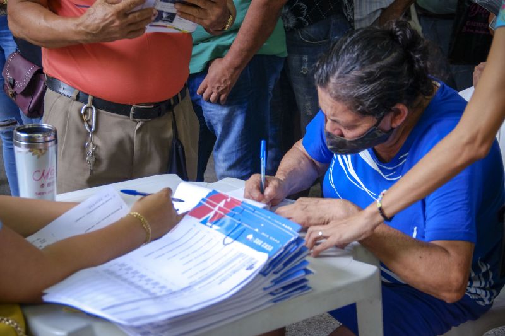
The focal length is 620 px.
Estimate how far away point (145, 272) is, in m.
1.028
